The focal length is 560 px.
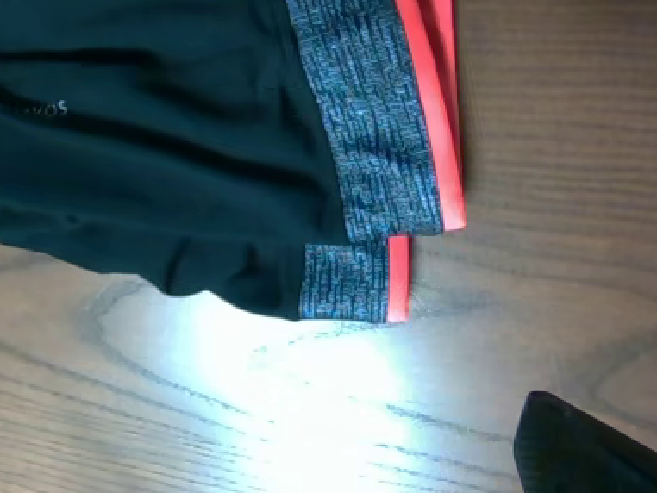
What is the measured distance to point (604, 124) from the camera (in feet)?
0.770

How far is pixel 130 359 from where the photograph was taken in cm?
28.7

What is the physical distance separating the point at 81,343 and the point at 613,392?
254 mm

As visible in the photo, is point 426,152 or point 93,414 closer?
point 426,152

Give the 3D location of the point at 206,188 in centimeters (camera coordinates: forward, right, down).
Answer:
(24.3, -5.5, -2.6)

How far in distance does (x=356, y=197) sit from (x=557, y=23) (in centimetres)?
10.1

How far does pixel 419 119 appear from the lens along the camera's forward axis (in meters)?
0.226

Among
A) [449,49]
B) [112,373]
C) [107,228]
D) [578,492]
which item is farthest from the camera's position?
[112,373]

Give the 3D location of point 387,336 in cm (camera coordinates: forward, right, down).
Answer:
(26.7, 2.6, 4.2)

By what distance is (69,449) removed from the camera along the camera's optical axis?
306mm

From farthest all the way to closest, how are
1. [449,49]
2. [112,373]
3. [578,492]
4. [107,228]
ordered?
[112,373], [107,228], [449,49], [578,492]

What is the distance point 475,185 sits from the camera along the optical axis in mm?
246

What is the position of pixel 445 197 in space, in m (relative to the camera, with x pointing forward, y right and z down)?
(0.231, 0.045, -0.020)

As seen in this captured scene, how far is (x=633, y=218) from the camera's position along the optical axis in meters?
0.242

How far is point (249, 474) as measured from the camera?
295mm

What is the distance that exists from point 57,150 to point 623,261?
9.85 inches

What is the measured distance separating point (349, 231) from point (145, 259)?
0.099 metres

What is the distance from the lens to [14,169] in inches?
9.79

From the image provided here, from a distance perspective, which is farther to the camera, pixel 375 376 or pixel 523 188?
pixel 375 376

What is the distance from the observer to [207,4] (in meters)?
0.234

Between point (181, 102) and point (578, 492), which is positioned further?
point (181, 102)

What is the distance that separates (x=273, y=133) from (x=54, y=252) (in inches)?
5.10

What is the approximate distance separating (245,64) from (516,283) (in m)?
0.149
